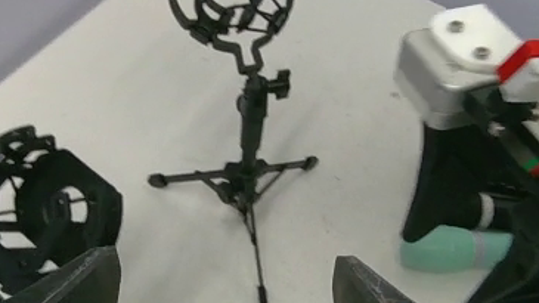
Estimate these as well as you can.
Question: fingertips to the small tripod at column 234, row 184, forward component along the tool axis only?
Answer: about 26.4cm

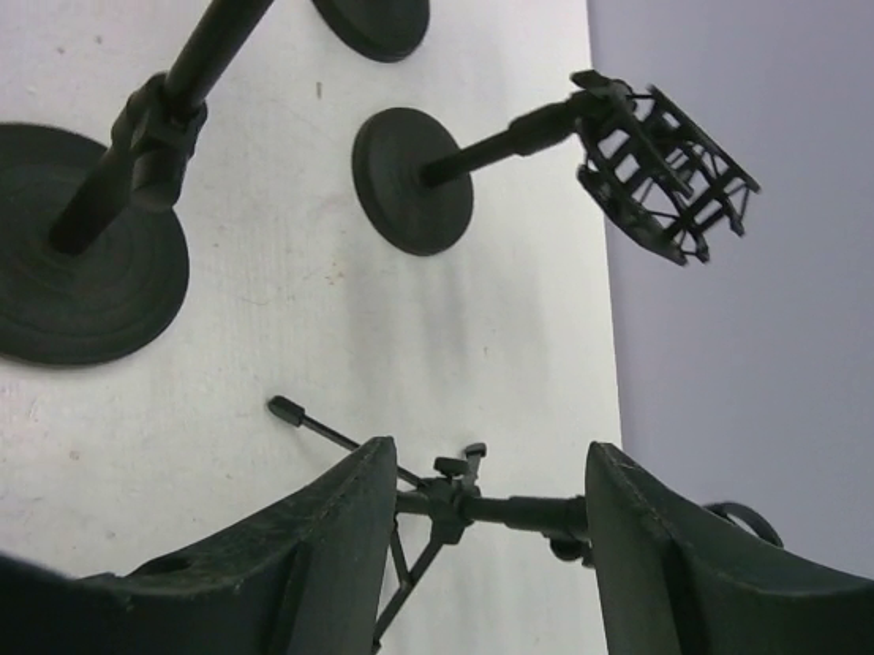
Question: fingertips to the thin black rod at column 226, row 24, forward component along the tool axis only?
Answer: about 9.8cm

